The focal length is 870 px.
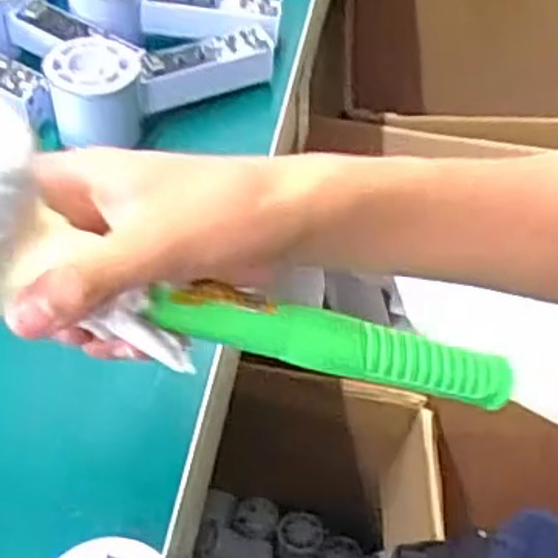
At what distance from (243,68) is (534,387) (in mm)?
376

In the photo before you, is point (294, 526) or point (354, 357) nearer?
point (354, 357)

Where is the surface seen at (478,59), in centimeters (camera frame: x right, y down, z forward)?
(33.9, -37.2, 150.1)

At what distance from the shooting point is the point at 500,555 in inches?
21.96

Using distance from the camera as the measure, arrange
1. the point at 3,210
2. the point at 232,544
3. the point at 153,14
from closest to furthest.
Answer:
1. the point at 3,210
2. the point at 153,14
3. the point at 232,544

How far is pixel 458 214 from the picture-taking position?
38.1 centimetres

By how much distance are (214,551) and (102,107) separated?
2.117ft

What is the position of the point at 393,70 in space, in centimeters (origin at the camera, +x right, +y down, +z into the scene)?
(19.6, -35.7, 151.7)

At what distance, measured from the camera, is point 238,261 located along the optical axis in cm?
35.2

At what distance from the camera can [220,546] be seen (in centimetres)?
102.4

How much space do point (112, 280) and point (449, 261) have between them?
0.160 metres

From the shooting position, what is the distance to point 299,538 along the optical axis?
3.462 feet

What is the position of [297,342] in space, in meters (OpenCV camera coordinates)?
(0.009, 0.030, 0.403)

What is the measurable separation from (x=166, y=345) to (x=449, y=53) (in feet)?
4.092

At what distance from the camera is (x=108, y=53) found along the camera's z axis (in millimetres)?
542

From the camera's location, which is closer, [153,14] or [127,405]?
[127,405]

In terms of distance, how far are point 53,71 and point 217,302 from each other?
0.234 metres

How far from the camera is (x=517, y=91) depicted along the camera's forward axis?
5.116 ft

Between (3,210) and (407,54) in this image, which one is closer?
(3,210)

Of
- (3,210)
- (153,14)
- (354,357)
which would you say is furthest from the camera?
(153,14)

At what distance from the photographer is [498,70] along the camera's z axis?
1.523 metres

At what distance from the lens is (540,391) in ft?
2.470

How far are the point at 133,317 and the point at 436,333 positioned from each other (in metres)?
0.416
